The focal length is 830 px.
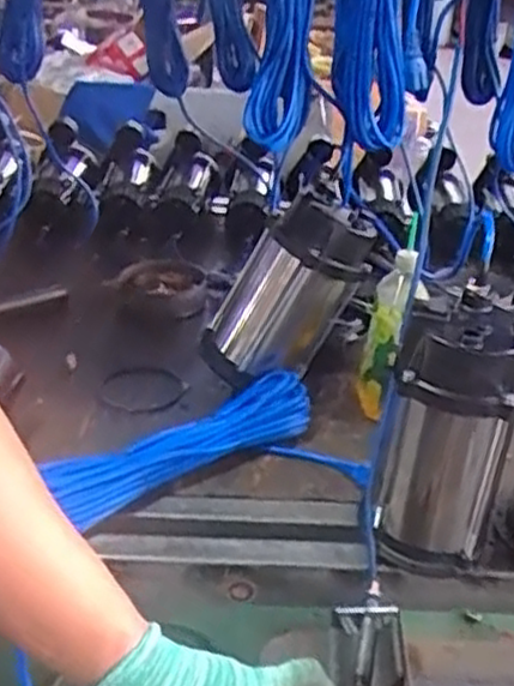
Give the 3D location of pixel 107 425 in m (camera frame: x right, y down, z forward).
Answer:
(-0.181, 0.099, 1.032)

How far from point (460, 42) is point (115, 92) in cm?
123.0

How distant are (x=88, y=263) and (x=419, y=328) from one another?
34.11 inches

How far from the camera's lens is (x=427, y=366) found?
2.434ft

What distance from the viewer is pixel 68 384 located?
109.9 cm

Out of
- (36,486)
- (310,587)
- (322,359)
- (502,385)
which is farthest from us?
(322,359)

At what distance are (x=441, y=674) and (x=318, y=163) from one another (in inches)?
42.21

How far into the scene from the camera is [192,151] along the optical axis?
5.396 ft

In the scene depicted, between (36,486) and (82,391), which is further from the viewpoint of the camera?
(82,391)

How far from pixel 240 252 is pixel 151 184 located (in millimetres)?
233

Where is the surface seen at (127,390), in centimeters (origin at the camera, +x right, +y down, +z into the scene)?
(-16.5, 6.0, 108.5)

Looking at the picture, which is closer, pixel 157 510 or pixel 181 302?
pixel 157 510

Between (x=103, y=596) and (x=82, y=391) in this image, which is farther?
(x=82, y=391)

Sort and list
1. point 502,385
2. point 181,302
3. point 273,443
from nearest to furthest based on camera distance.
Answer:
point 502,385 < point 273,443 < point 181,302

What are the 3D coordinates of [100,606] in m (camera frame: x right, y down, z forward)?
(-0.090, 0.151, 0.497)

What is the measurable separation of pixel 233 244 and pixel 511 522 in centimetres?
86.3

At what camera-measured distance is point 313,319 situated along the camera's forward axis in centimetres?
111.4

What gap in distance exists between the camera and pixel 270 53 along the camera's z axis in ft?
3.088

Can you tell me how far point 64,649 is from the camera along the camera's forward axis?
1.614 feet

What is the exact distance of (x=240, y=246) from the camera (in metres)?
1.544

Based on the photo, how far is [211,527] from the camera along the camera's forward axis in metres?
0.870

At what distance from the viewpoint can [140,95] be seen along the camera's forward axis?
6.947 ft

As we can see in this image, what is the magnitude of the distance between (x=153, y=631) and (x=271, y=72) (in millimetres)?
667
